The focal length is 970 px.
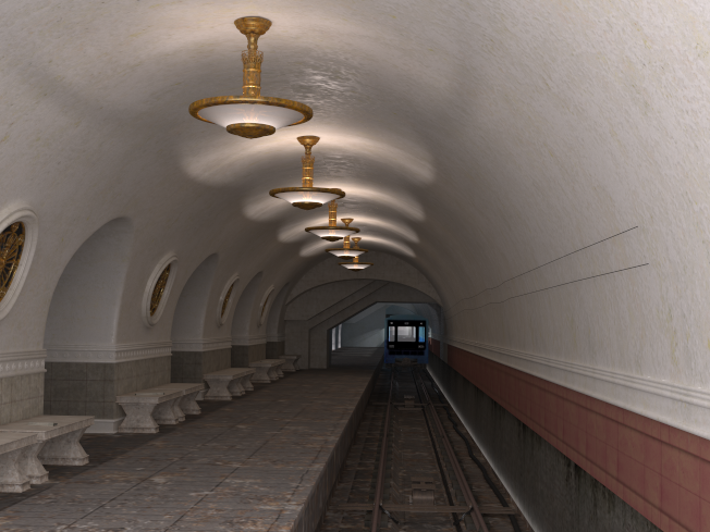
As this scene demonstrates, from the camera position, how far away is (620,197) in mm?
6136

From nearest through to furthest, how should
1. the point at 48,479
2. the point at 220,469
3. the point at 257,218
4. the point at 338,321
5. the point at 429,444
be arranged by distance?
1. the point at 48,479
2. the point at 220,469
3. the point at 257,218
4. the point at 429,444
5. the point at 338,321

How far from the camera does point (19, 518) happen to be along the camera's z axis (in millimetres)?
7459

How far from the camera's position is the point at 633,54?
15.3 ft

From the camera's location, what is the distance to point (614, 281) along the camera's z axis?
7010 mm

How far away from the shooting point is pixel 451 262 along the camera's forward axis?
2024 cm

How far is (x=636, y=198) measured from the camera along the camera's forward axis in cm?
580

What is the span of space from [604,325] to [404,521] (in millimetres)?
6518

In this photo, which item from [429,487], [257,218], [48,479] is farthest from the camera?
[257,218]

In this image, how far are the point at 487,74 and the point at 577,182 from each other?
1.02 meters

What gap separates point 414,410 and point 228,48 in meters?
23.2

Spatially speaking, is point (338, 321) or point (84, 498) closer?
point (84, 498)

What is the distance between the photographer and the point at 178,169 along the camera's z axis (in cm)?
1212

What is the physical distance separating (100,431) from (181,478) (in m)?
4.17

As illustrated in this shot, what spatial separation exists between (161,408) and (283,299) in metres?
16.5

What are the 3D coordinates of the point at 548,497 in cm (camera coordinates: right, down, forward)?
(224, 269, 1116)

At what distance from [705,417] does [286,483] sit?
504 centimetres

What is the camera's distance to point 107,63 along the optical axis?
803cm

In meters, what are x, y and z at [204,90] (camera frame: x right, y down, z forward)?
(-1.52, -1.76, 9.73)

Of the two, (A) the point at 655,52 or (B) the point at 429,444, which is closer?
(A) the point at 655,52

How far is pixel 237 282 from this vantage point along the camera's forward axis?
21.3 meters

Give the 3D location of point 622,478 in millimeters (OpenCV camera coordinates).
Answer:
(1965, 1562, 7096)

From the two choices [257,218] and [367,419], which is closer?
[257,218]
